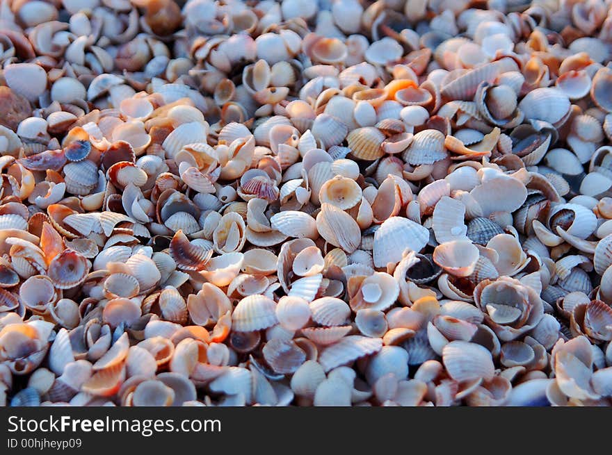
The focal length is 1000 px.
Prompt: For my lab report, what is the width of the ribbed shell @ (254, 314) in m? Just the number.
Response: 0.019

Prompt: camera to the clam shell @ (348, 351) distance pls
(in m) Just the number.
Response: 0.400

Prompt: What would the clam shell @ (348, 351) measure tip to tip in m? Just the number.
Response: 0.027

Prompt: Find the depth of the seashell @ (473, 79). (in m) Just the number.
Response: 0.502

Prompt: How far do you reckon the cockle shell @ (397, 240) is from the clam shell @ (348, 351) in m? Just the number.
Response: 0.063

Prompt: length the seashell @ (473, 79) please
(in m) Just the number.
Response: 0.039

